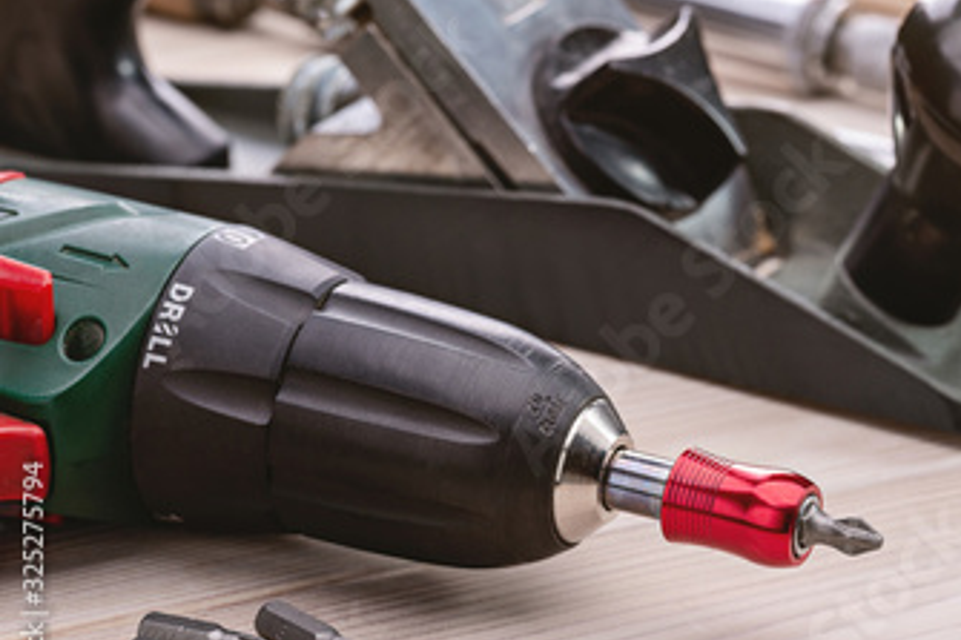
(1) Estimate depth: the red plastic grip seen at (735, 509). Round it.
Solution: About 20 inches
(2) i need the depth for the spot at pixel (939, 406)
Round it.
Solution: About 23 inches
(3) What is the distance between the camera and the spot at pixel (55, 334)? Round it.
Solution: About 21 inches
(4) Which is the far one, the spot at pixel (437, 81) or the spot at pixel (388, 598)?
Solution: The spot at pixel (437, 81)
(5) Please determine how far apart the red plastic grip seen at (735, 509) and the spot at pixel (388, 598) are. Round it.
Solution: About 3 inches
